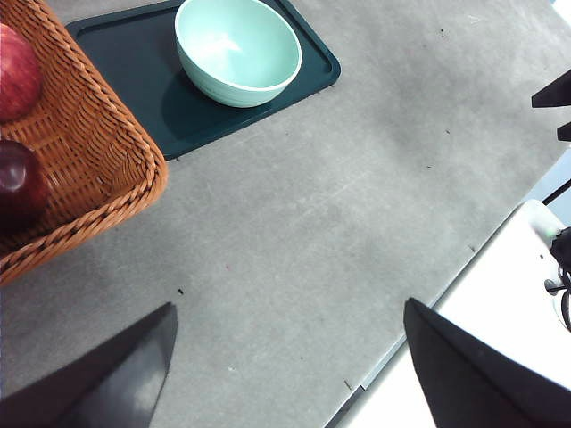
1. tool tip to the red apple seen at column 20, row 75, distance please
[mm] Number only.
279
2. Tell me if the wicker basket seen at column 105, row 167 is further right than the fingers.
No
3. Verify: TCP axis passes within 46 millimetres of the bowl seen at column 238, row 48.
No
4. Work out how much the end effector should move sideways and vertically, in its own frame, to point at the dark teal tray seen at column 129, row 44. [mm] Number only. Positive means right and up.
[-161, 88]
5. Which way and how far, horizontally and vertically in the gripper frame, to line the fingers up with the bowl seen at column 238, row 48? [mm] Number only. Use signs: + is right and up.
[-59, 86]
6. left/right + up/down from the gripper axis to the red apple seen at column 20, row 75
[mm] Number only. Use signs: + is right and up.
[-190, 63]
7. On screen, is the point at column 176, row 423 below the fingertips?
Yes
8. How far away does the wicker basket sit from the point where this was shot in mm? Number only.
322
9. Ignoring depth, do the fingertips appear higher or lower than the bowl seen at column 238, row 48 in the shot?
Lower
